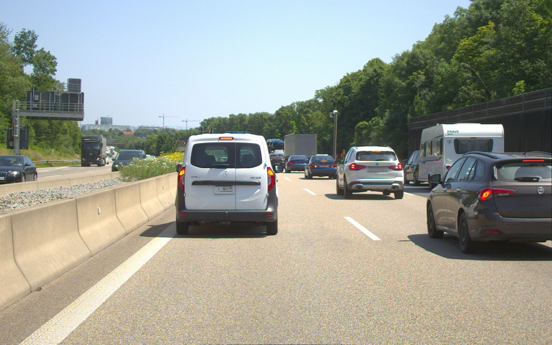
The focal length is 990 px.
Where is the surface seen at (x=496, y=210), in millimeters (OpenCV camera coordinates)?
(2948, 548, 13078)

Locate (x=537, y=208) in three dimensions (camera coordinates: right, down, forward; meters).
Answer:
(3.45, 0.51, 12.90)

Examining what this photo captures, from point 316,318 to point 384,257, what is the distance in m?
4.92

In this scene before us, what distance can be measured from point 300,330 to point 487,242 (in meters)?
6.18

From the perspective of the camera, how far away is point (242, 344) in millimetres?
7568

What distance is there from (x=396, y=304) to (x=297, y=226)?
9.03 meters

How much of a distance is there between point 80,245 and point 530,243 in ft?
20.0

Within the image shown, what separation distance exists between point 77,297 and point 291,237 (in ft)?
23.2

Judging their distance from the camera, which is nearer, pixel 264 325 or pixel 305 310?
pixel 264 325

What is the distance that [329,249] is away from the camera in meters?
14.6

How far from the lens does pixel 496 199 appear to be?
1321cm

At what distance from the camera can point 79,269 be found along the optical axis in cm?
1183

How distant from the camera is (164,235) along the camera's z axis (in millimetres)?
16746

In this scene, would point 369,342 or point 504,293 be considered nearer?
point 369,342

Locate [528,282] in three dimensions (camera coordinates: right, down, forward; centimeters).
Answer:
(287, 128, 1111)

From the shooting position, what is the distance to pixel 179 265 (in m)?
12.5

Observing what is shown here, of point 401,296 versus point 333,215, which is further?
point 333,215

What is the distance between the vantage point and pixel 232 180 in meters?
16.2

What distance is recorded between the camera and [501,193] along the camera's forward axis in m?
13.9

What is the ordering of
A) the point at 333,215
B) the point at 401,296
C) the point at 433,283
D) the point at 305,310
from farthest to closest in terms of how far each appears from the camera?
the point at 333,215, the point at 433,283, the point at 401,296, the point at 305,310

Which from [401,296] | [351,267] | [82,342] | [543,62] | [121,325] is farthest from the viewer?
[543,62]

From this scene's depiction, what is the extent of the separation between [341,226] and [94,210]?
5804 millimetres

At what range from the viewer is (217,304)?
30.7 ft
